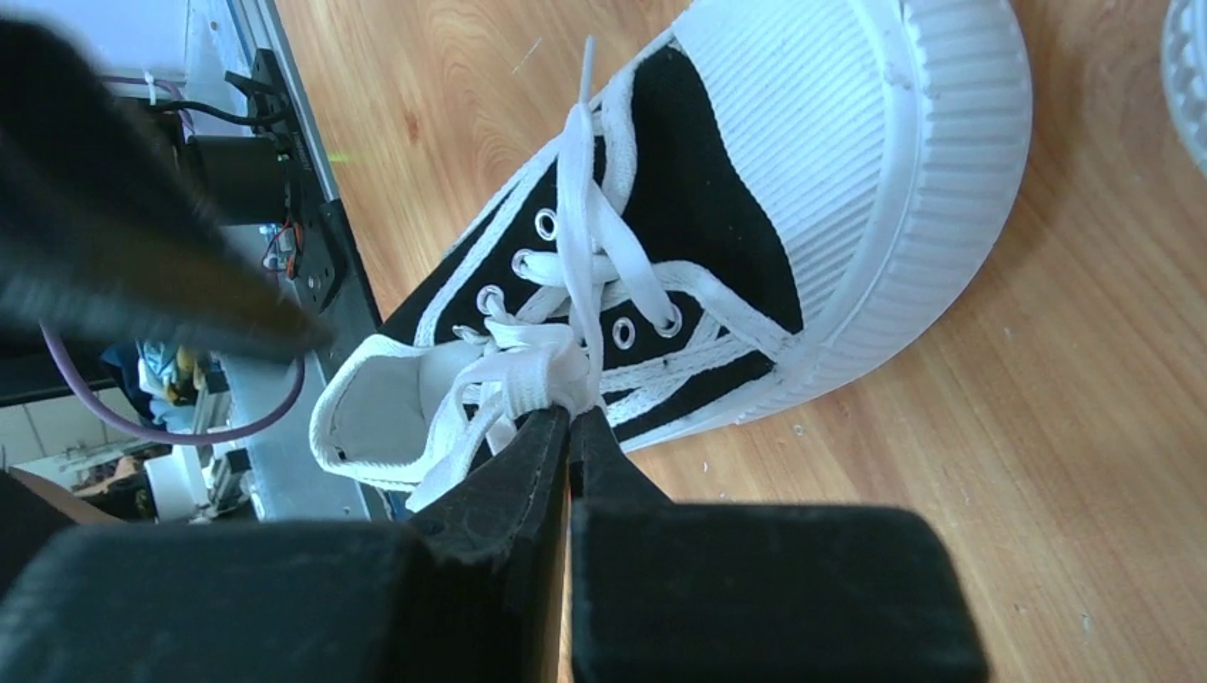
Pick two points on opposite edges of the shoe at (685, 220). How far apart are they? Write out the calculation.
Physical span ~ 16.3 cm
Edge pixels: (412, 293), (1029, 129)
Span in pixels = sqrt((1029 - 412)**2 + (293 - 129)**2) = 638 px
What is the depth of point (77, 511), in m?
0.158
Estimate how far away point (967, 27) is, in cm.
10.3
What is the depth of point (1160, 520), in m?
0.120
